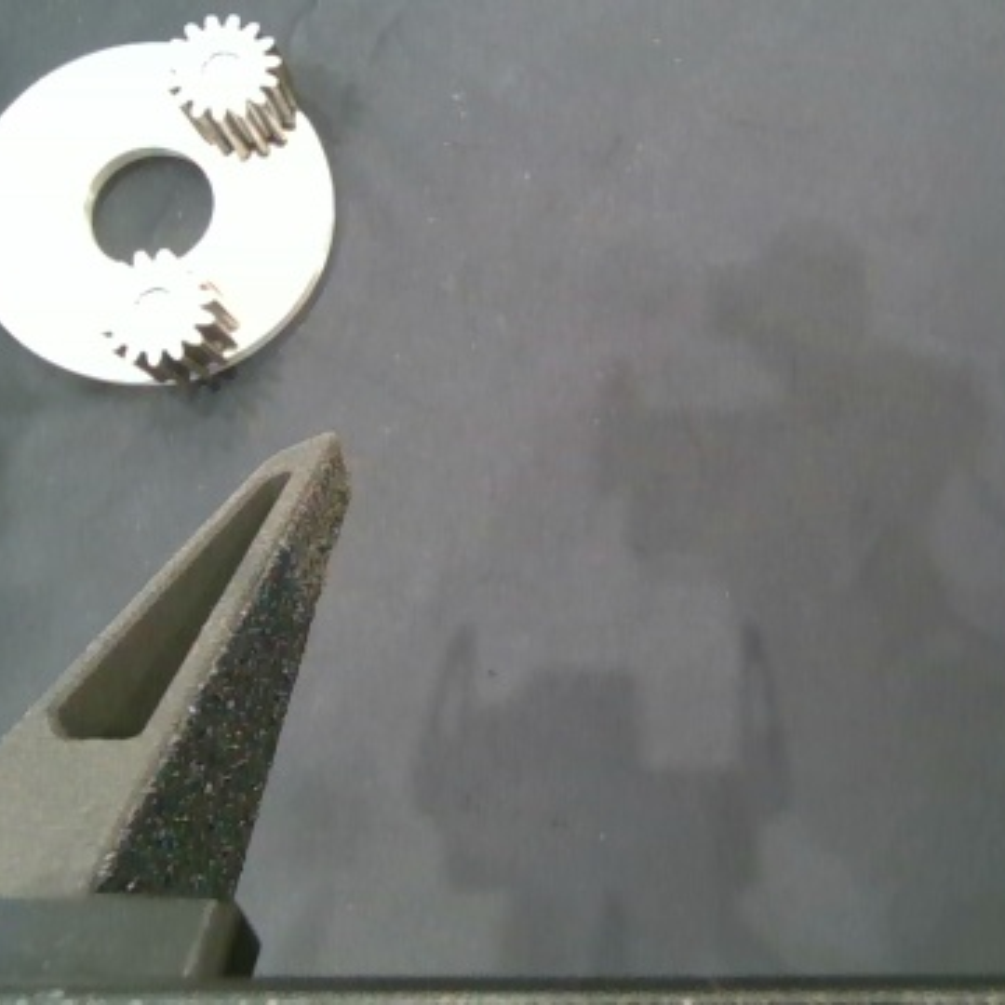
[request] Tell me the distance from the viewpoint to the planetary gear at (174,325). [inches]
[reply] 12.7 in
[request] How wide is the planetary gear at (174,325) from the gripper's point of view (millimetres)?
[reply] 42 mm
